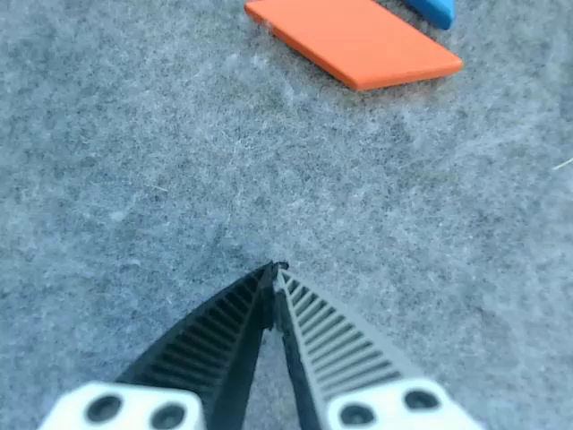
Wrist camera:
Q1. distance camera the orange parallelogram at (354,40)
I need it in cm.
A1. About 13.3 centimeters.

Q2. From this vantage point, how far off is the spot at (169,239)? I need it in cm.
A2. About 14.3 centimeters.

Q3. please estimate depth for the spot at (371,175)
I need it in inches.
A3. About 5.4 inches.

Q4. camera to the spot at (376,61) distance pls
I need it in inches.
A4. About 5.2 inches.

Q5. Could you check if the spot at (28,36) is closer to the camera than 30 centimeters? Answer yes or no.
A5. Yes.

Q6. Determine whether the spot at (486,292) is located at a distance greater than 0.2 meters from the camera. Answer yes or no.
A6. No.

